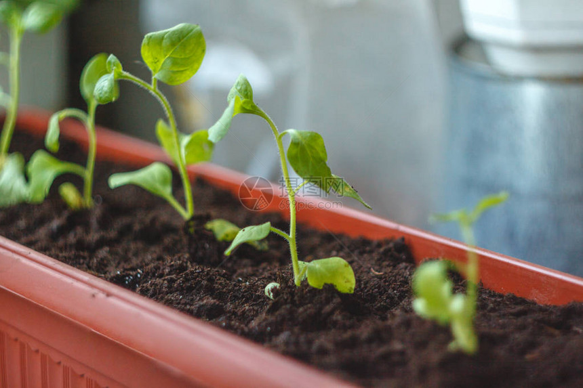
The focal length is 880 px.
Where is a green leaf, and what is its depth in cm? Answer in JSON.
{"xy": [234, 108], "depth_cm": 38.9}
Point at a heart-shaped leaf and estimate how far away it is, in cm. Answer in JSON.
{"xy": [147, 179], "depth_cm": 48.3}
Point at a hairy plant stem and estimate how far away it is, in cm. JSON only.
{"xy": [289, 197], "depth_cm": 39.6}
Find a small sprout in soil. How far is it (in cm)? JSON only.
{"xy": [308, 170], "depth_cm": 38.3}
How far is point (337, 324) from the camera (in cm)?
37.8
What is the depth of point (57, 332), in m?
0.39
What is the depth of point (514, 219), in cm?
57.8
